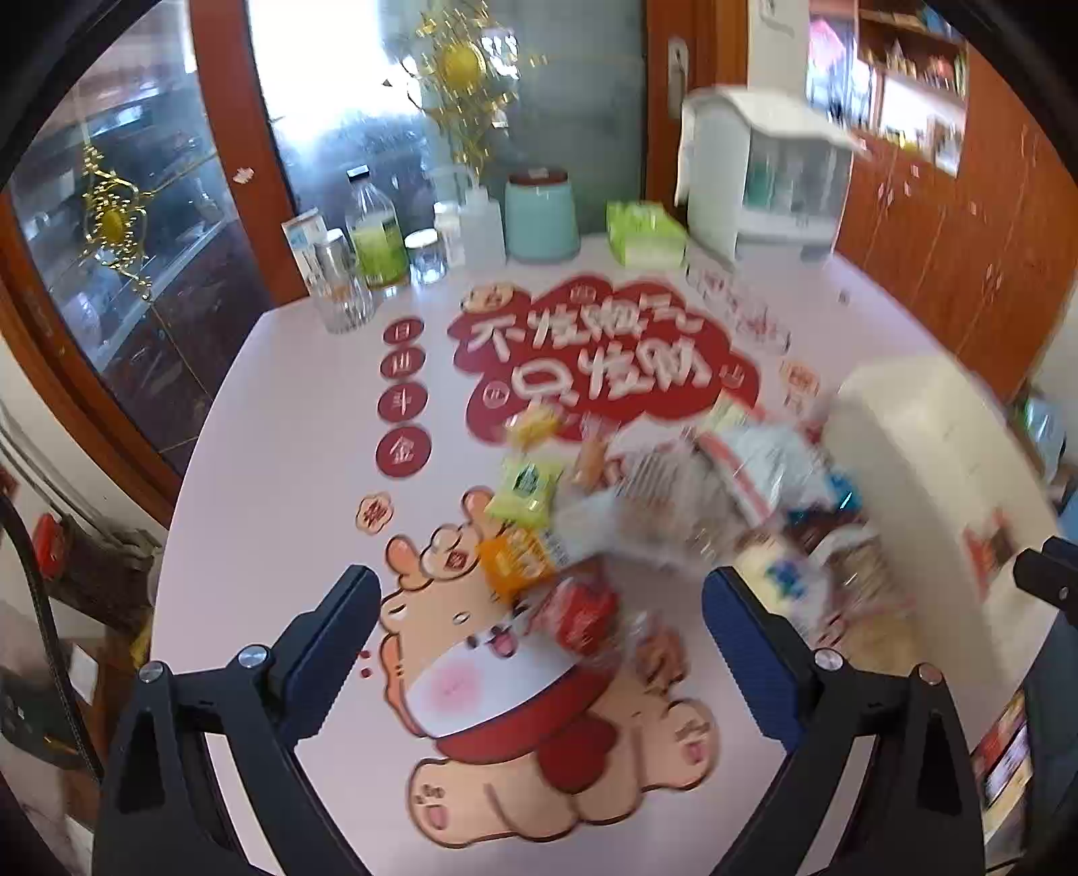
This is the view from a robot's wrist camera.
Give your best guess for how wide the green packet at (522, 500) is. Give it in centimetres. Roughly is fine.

Probably around 4 cm.

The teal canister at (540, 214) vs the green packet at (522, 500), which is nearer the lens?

Looks like the green packet.

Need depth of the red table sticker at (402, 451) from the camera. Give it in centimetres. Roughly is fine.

Roughly 37 cm.

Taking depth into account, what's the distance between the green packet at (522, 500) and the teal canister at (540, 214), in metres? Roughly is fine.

Close to 0.43 m.

